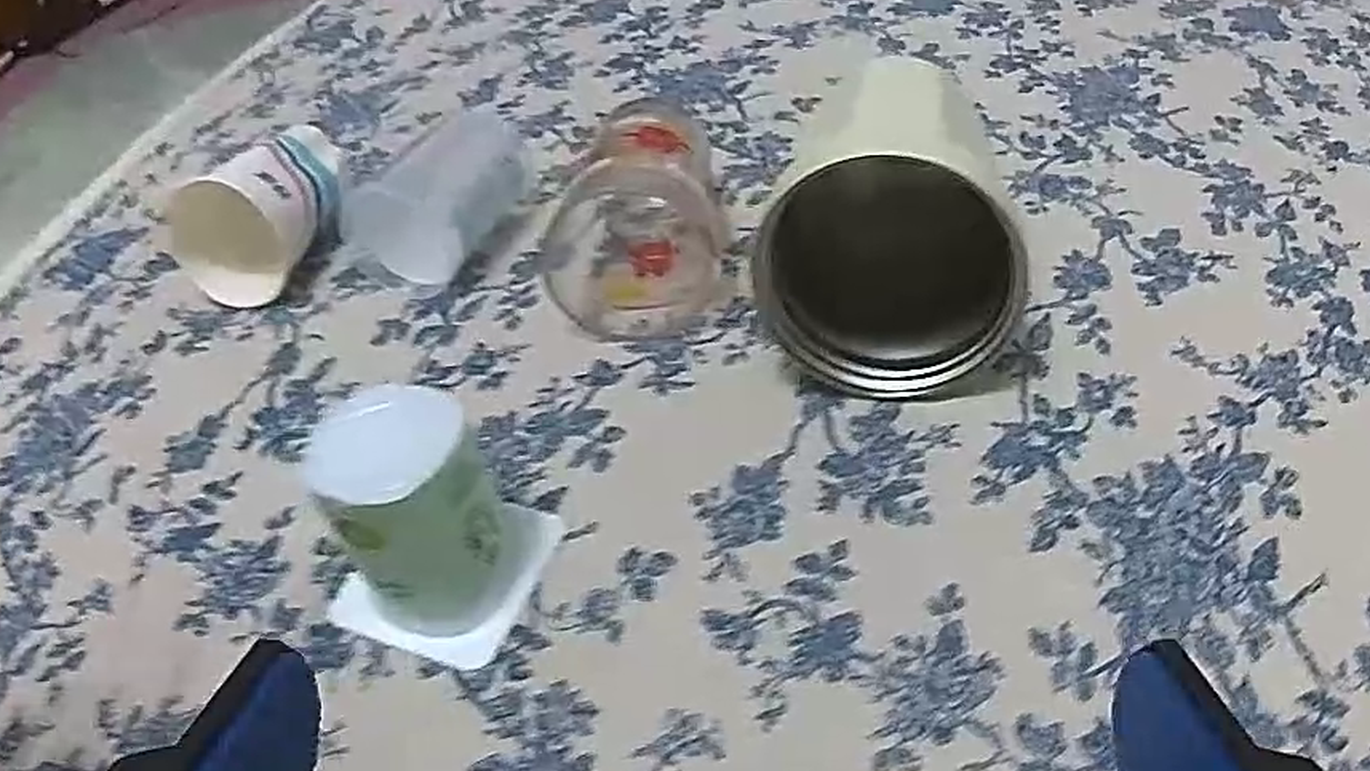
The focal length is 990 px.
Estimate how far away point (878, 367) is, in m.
0.34
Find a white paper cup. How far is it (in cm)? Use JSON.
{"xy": [245, 221], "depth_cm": 41.7}
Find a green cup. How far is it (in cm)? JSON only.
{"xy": [397, 474], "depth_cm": 25.3}
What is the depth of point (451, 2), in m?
0.74
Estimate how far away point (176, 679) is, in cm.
27.9
